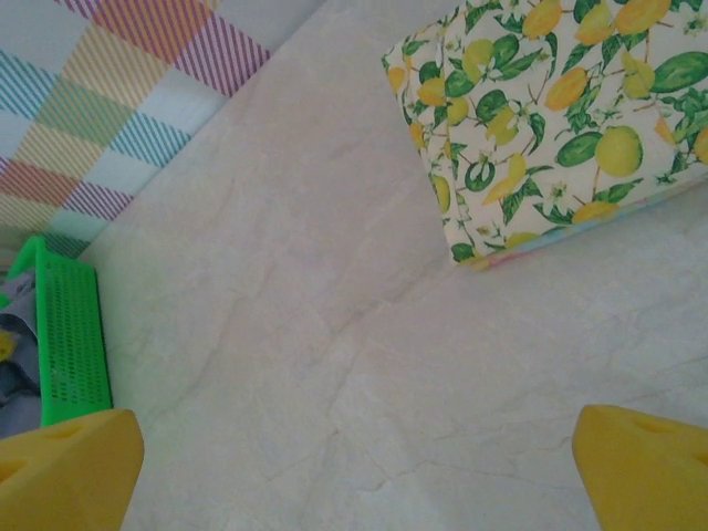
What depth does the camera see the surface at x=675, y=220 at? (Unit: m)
I'd say 0.228 m.
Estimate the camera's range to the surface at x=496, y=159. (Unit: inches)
Approximately 9.9 in.
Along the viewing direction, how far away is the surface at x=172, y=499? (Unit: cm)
Around 48.7 cm.
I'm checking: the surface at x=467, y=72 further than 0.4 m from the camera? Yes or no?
no
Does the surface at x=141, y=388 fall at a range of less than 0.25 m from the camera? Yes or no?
no
